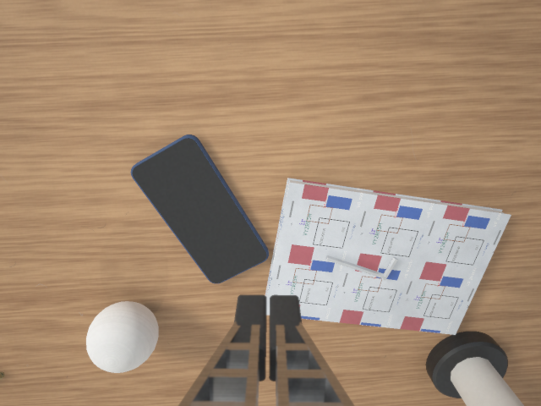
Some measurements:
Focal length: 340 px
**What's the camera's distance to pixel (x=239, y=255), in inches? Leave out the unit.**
13.3

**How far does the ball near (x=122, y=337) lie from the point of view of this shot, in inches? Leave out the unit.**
12.1

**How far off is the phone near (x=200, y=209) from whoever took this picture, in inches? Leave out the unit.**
12.5

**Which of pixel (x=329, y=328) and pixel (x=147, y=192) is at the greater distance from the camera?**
pixel (x=329, y=328)

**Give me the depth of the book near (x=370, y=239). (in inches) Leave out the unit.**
13.1

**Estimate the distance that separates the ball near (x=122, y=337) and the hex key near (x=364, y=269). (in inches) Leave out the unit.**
9.5

